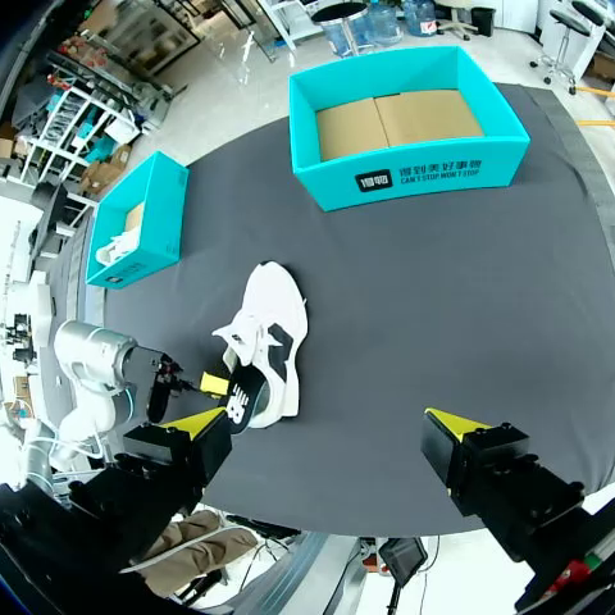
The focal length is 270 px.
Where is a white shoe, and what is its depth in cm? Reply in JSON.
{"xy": [265, 333], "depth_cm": 41.5}
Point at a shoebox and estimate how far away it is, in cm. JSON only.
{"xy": [397, 122], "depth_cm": 45.0}
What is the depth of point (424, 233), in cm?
42.8
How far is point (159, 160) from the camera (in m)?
0.525
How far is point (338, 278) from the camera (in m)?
0.471
